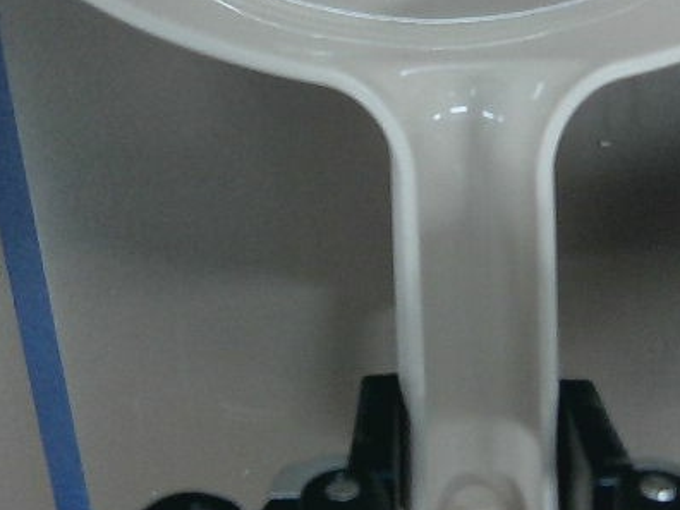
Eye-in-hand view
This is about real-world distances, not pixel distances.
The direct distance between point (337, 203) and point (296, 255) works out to 0.018 meters.
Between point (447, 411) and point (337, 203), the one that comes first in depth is point (447, 411).
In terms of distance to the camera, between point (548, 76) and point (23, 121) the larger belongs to point (23, 121).
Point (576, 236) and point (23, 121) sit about 0.150 meters from each other.
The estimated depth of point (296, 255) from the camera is 0.223 meters.
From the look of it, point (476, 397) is 0.159 meters from the camera.
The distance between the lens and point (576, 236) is 0.217 meters.
